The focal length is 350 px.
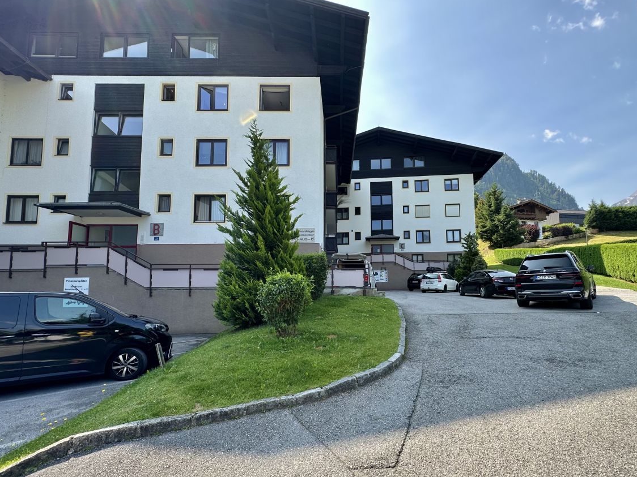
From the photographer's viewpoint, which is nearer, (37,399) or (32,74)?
(37,399)

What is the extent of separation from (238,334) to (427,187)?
108ft

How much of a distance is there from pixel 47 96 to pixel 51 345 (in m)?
18.6

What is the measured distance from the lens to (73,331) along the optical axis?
6.60 metres

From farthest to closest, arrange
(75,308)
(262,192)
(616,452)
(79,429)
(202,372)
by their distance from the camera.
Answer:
(262,192)
(75,308)
(202,372)
(79,429)
(616,452)

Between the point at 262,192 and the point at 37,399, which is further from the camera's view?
the point at 262,192

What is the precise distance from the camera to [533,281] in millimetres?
10966

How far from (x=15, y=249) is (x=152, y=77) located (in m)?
10.8

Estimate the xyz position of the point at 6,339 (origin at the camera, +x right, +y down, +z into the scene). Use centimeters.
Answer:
(-523, 171, 615)

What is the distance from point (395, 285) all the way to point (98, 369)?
25.7m

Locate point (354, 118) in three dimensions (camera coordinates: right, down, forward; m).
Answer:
(2.34, -7.66, 22.36)

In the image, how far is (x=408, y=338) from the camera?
25.2 feet

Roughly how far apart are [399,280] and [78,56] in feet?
86.1

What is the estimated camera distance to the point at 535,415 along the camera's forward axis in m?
3.58

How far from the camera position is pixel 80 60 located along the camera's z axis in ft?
64.5

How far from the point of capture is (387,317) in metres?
9.71

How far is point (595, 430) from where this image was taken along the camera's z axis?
3.17 meters

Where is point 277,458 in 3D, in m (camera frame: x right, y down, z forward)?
(-0.36, 2.01, 3.19)

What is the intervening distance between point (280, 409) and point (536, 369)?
12.6 feet

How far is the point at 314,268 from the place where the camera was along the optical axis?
40.9ft

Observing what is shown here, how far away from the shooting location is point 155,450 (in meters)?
3.56

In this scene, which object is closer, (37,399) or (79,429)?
(79,429)

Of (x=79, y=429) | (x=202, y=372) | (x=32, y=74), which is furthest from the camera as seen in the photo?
(x=32, y=74)
